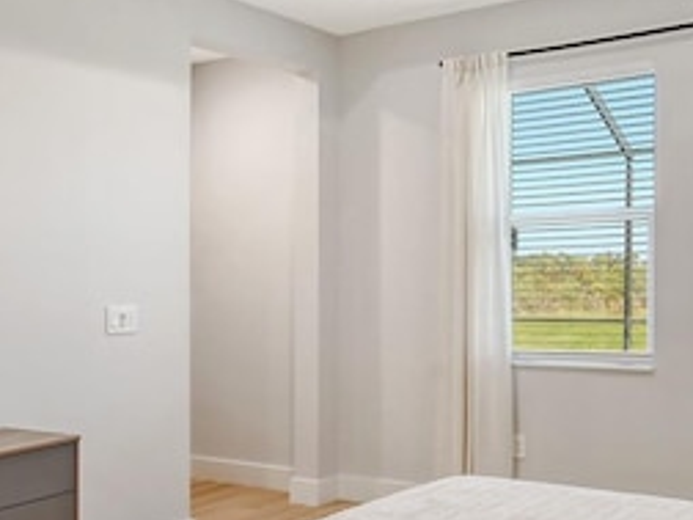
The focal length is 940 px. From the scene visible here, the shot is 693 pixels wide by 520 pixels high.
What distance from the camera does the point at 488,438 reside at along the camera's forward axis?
177 inches

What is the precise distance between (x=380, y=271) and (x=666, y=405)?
5.29 ft

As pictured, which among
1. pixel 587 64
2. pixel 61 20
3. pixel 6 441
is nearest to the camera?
pixel 6 441

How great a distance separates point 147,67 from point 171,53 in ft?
0.53

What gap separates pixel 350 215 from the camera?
16.7 feet

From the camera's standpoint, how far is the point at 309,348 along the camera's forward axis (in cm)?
503

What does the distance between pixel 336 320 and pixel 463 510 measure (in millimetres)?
2846

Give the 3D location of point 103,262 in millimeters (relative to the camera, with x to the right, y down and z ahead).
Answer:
(-987, 15, 3832)

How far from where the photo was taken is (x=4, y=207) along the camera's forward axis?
136 inches

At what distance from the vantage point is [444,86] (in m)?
4.75

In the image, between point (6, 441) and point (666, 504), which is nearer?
point (666, 504)

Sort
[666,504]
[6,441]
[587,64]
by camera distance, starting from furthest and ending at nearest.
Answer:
[587,64], [6,441], [666,504]

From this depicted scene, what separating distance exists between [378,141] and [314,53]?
57 centimetres

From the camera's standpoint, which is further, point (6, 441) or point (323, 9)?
point (323, 9)

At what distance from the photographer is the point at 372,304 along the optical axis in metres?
5.01

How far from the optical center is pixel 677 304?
13.5 ft

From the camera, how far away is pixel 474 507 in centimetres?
235

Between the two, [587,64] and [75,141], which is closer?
[75,141]

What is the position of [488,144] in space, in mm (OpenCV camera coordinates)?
(682, -552, 4571)

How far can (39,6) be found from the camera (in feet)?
11.8

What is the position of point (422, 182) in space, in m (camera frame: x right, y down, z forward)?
(0.39, -0.39, 4.85)

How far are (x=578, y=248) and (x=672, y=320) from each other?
1.89ft

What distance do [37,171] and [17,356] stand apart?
694 mm
